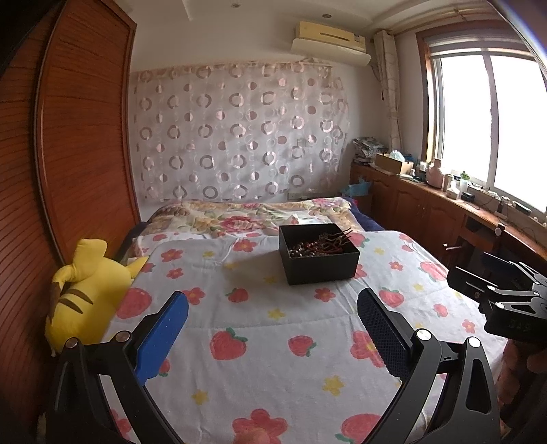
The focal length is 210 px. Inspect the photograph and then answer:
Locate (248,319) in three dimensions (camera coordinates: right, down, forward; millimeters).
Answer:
(-37, 127, 288)

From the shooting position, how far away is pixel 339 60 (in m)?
1.655

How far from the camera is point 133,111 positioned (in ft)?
5.100

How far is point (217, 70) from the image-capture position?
1.574 metres

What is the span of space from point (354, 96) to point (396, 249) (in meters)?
2.218

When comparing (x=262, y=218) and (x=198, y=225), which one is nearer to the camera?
(x=198, y=225)

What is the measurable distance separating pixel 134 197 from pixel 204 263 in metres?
1.069

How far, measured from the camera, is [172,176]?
6.433 ft

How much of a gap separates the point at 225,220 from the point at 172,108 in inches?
55.58

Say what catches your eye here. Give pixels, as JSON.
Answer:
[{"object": "wooden wardrobe", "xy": [68, 154]}, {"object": "yellow plush toy", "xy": [85, 290]}]

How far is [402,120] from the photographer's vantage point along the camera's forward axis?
1.729 m

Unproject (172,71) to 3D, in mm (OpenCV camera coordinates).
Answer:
(-1023, -1621, 1473)

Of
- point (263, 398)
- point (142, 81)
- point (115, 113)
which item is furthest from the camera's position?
point (142, 81)

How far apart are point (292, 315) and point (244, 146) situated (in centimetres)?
198.2

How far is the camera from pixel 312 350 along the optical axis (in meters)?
0.238

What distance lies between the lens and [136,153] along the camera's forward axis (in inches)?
69.24

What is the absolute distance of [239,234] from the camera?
1.096m

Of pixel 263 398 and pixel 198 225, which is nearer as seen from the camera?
pixel 263 398
